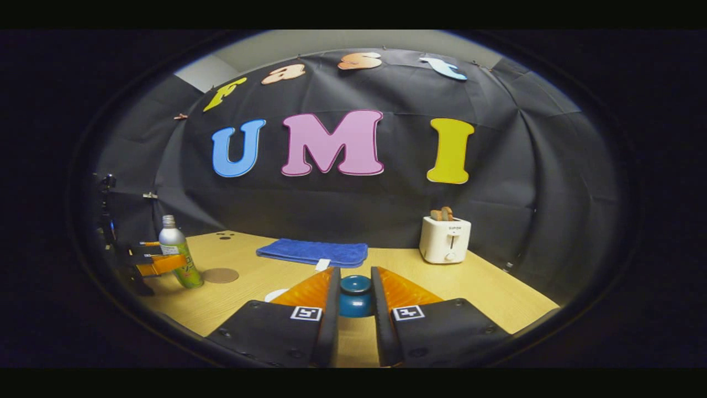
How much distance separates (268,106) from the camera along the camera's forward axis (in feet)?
1.59

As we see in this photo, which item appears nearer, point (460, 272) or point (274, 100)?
point (460, 272)

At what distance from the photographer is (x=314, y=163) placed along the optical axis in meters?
0.55

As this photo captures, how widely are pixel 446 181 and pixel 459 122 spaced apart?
268mm

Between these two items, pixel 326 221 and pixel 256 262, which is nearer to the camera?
pixel 256 262

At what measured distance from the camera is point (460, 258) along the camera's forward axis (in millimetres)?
381

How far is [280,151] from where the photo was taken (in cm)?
54.6

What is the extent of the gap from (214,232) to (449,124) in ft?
4.00

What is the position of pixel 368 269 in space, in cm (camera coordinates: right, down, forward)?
(3.9, 17.3, 42.3)

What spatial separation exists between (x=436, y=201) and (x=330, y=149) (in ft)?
1.34

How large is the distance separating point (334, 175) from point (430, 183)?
325 millimetres

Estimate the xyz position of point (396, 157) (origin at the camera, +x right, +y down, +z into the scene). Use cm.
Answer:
(13.8, -20.1, 50.1)

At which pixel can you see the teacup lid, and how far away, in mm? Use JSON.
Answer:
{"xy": [355, 296], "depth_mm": 112}

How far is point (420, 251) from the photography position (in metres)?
0.54

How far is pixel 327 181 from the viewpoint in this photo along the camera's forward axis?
561mm

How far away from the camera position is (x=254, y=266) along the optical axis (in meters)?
0.38

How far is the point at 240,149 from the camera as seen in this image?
56.1cm

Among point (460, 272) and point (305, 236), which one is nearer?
point (460, 272)
